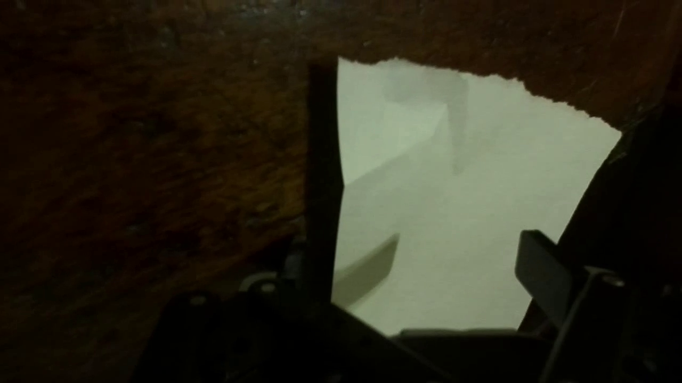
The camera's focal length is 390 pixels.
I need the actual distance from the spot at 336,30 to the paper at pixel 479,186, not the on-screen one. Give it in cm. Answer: approximately 14.4 centimeters
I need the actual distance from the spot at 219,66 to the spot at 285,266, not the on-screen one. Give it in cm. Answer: approximately 6.4 centimeters
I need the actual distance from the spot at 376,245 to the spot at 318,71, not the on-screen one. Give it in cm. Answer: approximately 9.5 centimeters
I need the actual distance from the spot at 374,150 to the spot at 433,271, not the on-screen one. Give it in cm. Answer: approximately 11.3 centimeters
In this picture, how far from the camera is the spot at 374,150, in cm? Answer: approximately 16.5 centimeters
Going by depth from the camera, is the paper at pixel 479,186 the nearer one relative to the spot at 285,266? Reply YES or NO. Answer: NO
